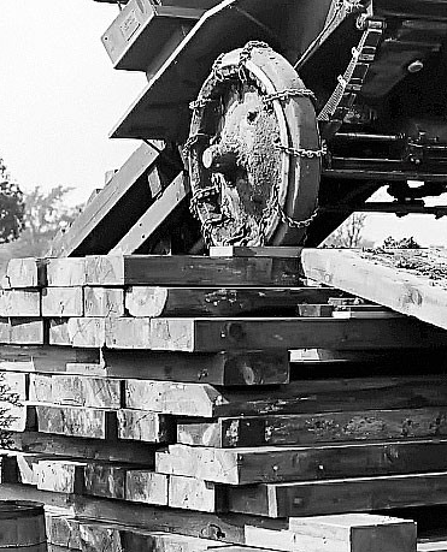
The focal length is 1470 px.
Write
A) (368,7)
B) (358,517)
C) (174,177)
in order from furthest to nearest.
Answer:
(174,177)
(368,7)
(358,517)

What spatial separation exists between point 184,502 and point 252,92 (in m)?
2.23

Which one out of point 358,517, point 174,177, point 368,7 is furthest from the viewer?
point 174,177

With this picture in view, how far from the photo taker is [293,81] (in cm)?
725

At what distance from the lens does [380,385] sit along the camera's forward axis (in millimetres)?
6811

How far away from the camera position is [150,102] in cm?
833

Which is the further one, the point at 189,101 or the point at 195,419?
the point at 189,101

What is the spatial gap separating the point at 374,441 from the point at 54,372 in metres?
2.01

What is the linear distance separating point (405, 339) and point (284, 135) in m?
1.15

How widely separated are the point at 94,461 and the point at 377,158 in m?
2.25

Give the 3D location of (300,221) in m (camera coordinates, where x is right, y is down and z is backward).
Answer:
(0.38, -0.26, -7.19)

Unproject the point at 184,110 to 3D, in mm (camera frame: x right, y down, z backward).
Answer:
(-221, -951, -8410)

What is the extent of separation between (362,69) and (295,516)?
2.43 meters

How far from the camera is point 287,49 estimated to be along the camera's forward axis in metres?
8.09

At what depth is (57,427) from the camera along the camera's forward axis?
25.1ft

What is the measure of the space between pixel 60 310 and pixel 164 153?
62.3 inches

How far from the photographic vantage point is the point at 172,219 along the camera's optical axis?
28.8 feet

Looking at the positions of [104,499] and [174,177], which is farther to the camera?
[174,177]

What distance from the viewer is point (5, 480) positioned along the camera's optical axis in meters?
8.06

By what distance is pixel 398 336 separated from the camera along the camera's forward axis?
275 inches

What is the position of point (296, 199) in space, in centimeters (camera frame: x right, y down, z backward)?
(36, -37, -713)

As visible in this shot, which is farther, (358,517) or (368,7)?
(368,7)

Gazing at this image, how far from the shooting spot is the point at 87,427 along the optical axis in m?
7.34
